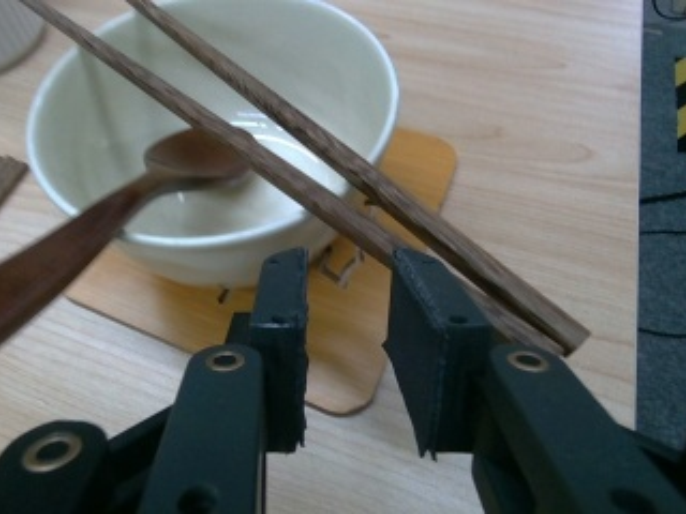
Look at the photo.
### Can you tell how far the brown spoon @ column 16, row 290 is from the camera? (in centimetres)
About 8.4cm

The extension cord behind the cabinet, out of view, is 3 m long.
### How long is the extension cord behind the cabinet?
The extension cord behind the cabinet is 3 m long.

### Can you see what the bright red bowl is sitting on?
The bowl is white rather than bright red, and it is sitting on a tan wooden board.

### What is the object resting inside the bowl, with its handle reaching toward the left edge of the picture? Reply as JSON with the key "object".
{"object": "spoon"}

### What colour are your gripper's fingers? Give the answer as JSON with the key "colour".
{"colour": "black"}

